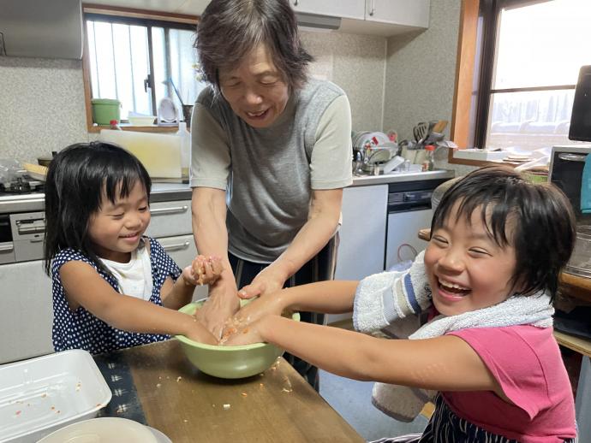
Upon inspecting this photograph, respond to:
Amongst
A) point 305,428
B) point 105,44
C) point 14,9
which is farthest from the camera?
point 105,44

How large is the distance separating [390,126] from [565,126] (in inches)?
48.0

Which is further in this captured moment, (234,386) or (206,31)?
(206,31)

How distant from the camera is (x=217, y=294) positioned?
1.04 meters

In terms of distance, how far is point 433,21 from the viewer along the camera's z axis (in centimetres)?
305

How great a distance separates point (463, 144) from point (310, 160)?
206 centimetres

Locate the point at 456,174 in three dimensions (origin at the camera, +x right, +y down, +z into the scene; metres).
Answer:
(1.07, -0.32, 3.04)

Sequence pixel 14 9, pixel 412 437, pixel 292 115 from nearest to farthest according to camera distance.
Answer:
pixel 412 437, pixel 292 115, pixel 14 9

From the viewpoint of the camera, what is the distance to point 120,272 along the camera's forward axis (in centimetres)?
113

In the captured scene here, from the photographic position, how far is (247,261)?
147 cm

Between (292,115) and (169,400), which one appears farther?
(292,115)

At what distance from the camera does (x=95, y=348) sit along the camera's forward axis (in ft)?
3.50

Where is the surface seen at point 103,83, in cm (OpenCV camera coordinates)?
(-110, -79, 261)

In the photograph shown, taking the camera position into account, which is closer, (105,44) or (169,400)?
(169,400)

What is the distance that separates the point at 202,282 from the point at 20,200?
1.29m

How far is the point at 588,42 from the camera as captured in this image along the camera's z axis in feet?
8.00

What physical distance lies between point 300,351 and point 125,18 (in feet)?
8.01

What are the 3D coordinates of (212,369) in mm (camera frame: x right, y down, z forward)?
(-148, 265, 820)

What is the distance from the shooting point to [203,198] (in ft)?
4.31

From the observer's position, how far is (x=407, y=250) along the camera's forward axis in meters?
3.05

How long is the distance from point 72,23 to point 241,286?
5.39ft

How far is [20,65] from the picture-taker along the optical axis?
235cm

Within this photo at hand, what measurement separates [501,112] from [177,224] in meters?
2.17
